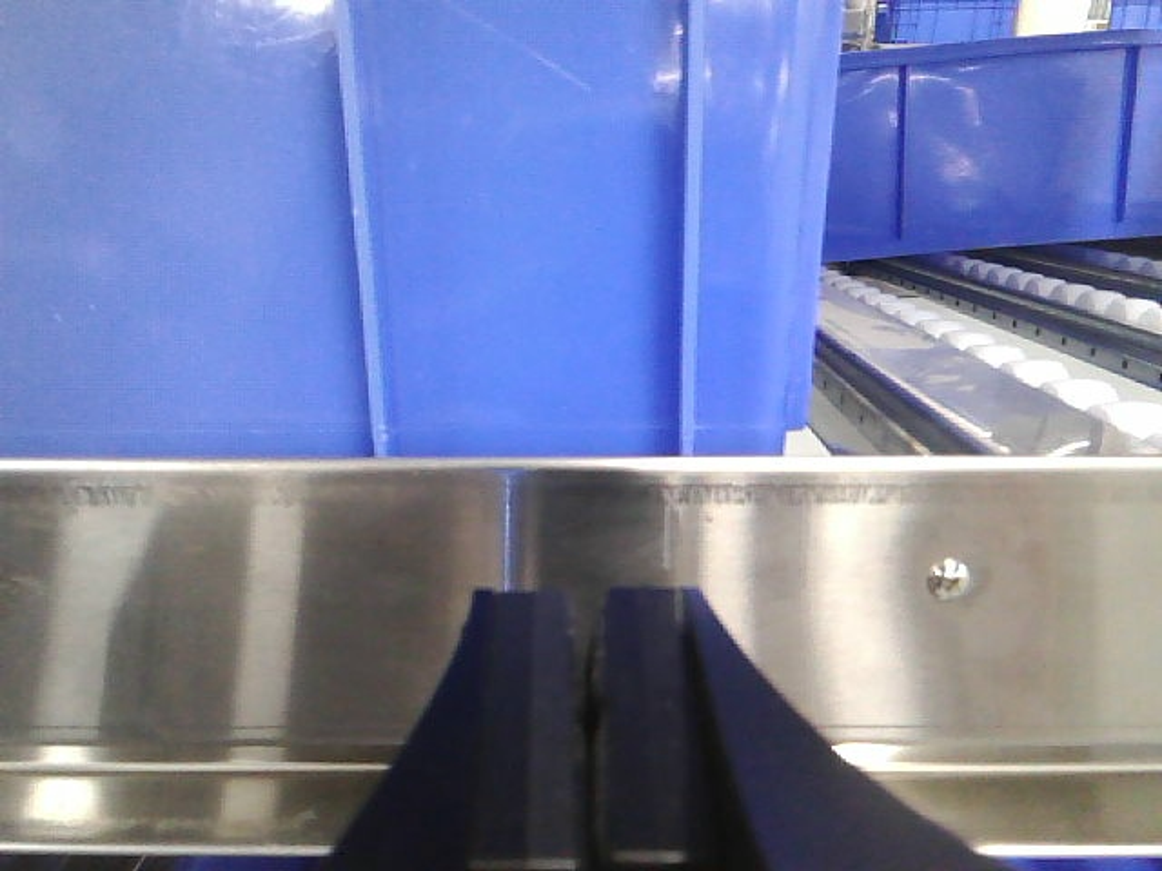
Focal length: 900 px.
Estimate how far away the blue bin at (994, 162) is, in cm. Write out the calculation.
Real size ≈ 16.4 cm
Endpoints: (984, 43), (1001, 245)
Apparent size = √((1001 − 984)² + (245 − 43)²) = 203 px
Depth = focal length × real size ÷ apparent size = 900 × 16.4 ÷ 203 = 72.7 cm
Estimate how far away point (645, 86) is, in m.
0.20
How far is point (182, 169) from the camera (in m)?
0.20
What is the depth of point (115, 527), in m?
0.21
